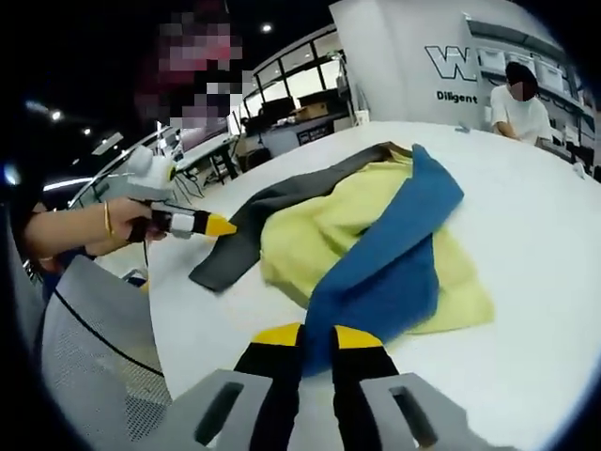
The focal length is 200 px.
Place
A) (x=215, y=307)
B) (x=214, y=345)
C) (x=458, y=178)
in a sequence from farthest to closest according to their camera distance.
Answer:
(x=458, y=178) → (x=215, y=307) → (x=214, y=345)

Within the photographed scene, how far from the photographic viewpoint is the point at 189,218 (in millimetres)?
224

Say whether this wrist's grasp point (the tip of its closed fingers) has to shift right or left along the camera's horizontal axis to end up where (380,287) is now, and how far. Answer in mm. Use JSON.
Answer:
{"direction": "right", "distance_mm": 44}

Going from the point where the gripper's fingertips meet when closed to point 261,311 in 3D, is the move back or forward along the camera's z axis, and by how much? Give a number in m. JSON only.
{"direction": "forward", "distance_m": 0.043}

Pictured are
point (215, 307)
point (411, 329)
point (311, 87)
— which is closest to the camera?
point (411, 329)

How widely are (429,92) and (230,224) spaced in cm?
270.6

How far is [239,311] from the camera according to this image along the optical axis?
0.577 feet

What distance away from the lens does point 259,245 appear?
24.7 centimetres

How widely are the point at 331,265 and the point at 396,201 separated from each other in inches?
4.26

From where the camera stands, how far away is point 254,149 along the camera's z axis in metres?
2.55

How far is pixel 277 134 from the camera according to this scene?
2169 mm

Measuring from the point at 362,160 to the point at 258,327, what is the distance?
349mm

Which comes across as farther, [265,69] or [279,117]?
[265,69]

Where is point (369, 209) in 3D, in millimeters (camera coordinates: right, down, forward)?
(73, -33, 241)

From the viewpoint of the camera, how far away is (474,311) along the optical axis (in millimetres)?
108

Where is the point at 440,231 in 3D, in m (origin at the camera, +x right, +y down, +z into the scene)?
(0.143, -0.005, 0.187)

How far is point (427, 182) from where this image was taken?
0.791 ft

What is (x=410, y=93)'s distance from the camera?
1.80 m

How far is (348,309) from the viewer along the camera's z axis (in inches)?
5.43

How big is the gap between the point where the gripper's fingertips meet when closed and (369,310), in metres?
0.03

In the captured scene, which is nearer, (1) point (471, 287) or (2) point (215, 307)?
(1) point (471, 287)

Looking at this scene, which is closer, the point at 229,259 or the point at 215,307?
the point at 215,307

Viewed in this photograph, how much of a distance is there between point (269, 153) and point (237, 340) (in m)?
2.64

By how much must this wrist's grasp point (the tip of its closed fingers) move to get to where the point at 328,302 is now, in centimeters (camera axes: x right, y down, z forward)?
(0.1, -0.9, 0.8)

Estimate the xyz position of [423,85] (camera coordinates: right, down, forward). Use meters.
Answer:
(1.380, -1.844, 1.617)

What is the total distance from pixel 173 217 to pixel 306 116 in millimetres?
2277

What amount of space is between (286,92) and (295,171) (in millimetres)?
4426
